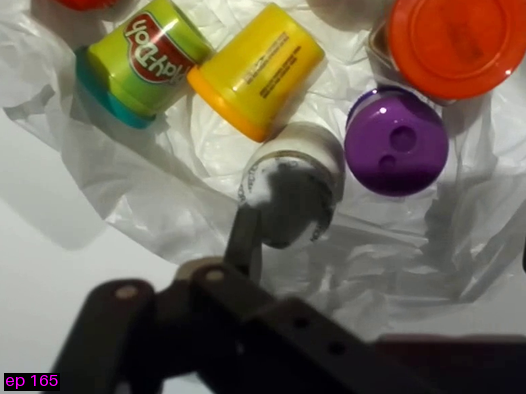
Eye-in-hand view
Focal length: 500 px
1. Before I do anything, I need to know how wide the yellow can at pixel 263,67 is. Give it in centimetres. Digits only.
4.0
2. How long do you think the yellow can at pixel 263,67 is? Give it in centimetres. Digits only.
5.6
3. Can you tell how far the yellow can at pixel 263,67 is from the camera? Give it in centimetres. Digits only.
23.1
